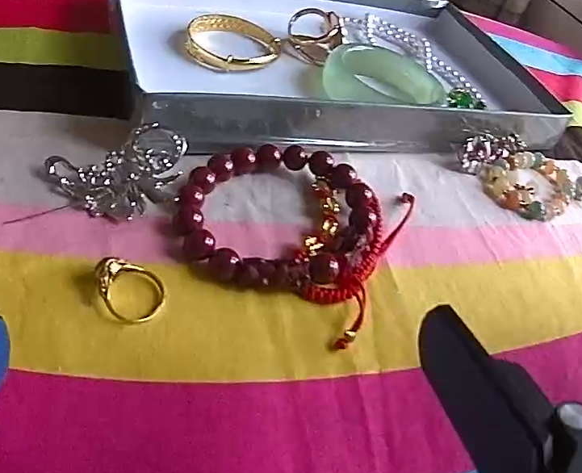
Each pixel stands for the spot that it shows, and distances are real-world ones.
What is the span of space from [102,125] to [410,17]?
300 millimetres

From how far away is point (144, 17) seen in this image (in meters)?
0.287

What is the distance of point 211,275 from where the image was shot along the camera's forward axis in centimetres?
17.6

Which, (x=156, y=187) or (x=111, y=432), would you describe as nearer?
(x=111, y=432)

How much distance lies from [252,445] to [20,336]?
8.0 centimetres

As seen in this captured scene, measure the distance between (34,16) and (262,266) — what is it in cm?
23.6

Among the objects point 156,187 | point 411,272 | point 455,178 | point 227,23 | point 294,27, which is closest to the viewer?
point 156,187

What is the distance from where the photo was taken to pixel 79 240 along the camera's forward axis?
17.0 centimetres

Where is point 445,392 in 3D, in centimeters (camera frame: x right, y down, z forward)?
(3.5, 3.5, 10.3)

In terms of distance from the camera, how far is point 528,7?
724mm

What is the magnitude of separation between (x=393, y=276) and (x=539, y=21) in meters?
0.726

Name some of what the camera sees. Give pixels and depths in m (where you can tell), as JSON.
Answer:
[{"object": "red bead bracelet", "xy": [282, 221]}, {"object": "silver brooch", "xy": [119, 175], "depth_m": 0.184}, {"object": "green jade bangle", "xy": [378, 74]}, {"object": "gold bangle", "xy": [229, 42]}, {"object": "grey tray", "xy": [345, 123], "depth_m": 0.235}, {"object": "striped blanket", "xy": [216, 450], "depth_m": 0.136}]

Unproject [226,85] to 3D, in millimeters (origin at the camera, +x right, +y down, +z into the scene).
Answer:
(-34, -81, 258)

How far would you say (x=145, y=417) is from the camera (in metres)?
0.136

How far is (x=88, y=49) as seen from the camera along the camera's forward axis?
0.255 m

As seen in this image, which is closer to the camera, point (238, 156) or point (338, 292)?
point (338, 292)

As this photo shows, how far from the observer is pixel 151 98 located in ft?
0.607

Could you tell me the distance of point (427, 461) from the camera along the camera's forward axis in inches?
5.95
